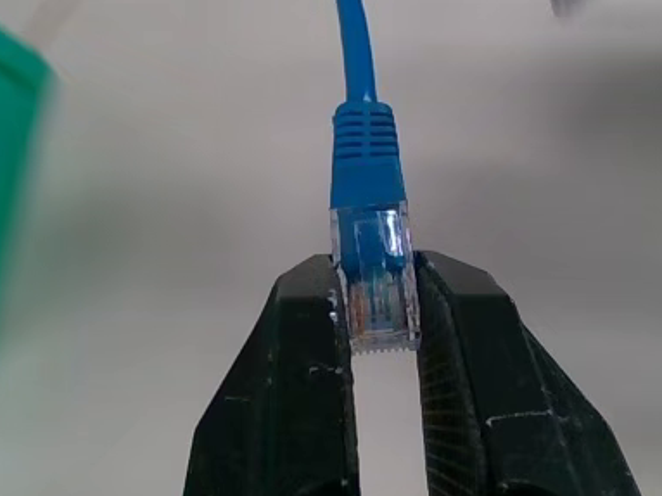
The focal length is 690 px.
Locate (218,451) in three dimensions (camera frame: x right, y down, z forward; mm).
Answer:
(-10, 19, 63)

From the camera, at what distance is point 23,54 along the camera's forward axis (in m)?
0.20

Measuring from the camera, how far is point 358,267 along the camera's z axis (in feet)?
0.31

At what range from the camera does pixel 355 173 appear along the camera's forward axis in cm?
10.0

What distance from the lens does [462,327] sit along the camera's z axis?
0.07 metres

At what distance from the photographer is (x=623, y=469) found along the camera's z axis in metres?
0.06

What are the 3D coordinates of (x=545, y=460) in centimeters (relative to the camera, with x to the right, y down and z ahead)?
(1.9, 1.9, 6.1)

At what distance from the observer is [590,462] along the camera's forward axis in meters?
0.06

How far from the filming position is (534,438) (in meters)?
0.06

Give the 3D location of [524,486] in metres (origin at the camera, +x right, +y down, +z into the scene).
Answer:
(0.017, 0.020, 0.059)

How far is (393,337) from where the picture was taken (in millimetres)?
92

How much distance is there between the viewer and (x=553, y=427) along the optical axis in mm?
64
